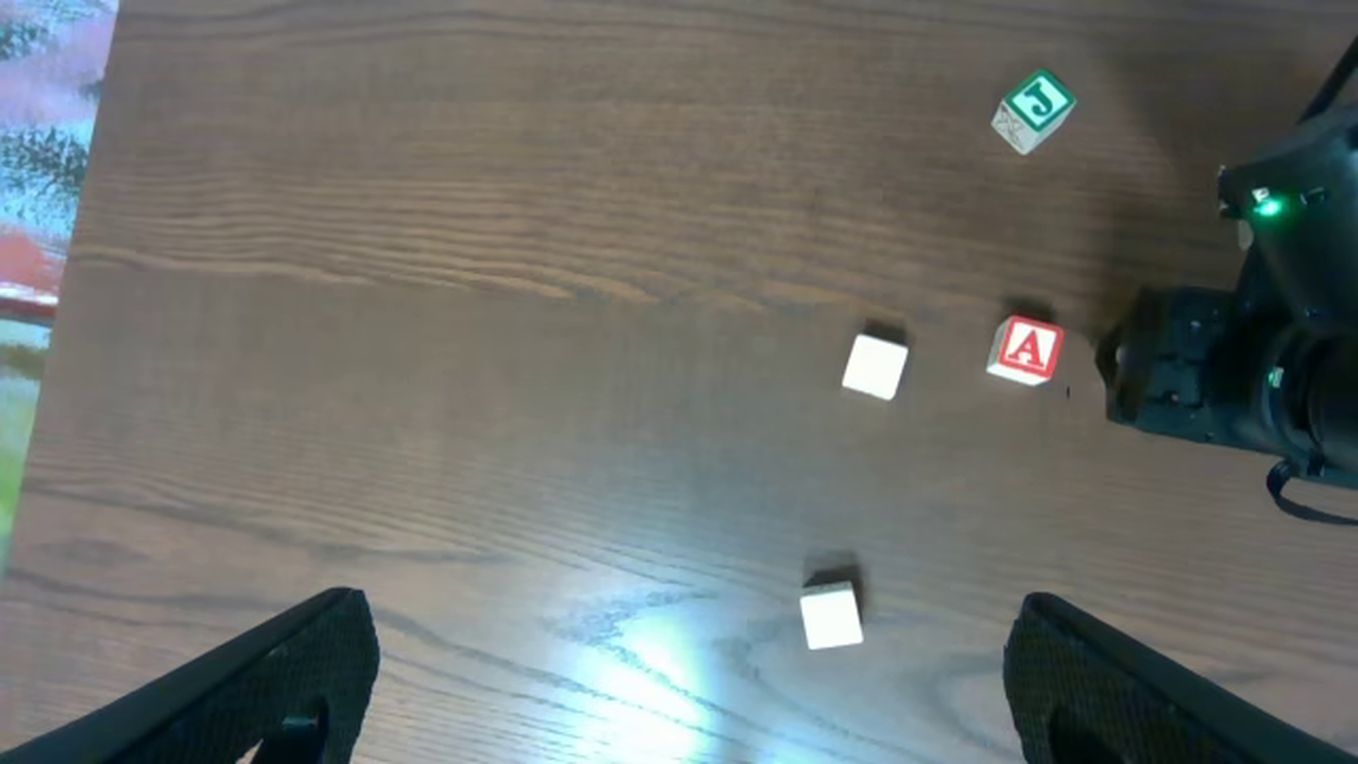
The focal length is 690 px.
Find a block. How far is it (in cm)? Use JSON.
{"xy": [1040, 102], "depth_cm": 39.9}
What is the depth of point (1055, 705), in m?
0.083
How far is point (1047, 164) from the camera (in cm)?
42.4
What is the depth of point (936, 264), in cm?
43.0
